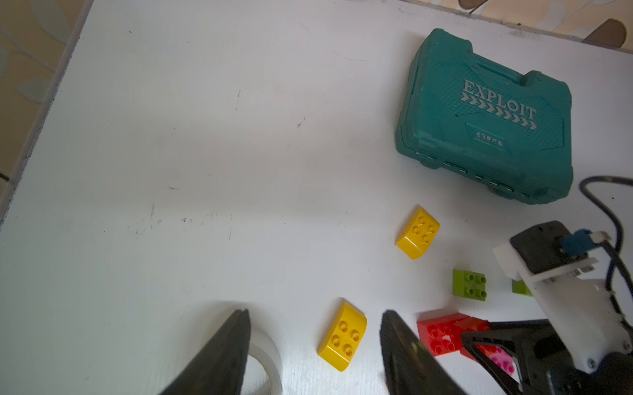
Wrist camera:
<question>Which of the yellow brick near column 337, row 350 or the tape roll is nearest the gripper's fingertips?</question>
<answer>Should be the tape roll.</answer>
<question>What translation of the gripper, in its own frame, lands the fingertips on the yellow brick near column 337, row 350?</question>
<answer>Move 0.023 m to the right, 0.162 m down and 0.083 m forward.</answer>
